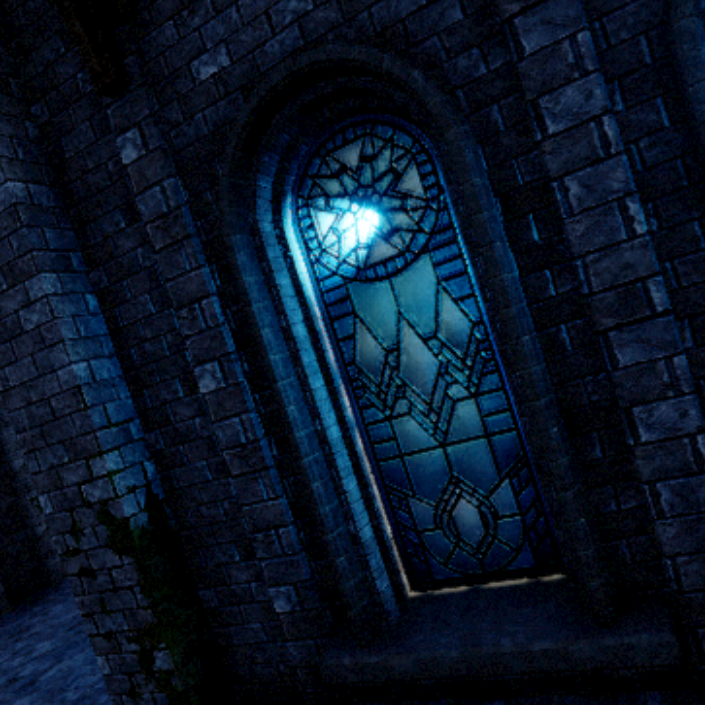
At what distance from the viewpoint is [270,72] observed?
431 centimetres

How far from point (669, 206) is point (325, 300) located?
8.12 ft

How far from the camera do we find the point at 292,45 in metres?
4.49

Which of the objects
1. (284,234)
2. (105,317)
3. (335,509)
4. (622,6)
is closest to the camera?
(622,6)

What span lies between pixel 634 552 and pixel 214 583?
11.2 feet

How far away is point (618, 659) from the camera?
148 inches

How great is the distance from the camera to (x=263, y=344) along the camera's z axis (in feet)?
14.9

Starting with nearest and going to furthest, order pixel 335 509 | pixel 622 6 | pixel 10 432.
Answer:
pixel 622 6, pixel 335 509, pixel 10 432

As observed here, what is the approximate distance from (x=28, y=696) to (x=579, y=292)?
782cm

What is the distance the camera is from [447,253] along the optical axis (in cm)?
464

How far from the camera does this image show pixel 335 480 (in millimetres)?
4707

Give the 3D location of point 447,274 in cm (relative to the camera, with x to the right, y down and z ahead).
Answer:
(69, -56, 466)

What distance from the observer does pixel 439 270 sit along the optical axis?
15.3ft

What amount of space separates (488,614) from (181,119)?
4.39m

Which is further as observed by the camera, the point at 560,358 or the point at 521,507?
the point at 521,507

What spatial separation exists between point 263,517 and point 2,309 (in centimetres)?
284

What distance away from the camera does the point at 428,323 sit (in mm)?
4756

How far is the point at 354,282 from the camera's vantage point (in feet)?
16.2

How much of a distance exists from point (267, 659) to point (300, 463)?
203 cm

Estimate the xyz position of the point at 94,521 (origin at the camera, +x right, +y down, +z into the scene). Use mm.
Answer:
(-2217, 1455, 5143)

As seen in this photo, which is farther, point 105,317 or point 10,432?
point 10,432

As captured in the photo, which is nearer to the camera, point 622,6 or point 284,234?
point 622,6

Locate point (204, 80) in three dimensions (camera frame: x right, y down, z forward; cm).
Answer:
(-112, -202, 479)
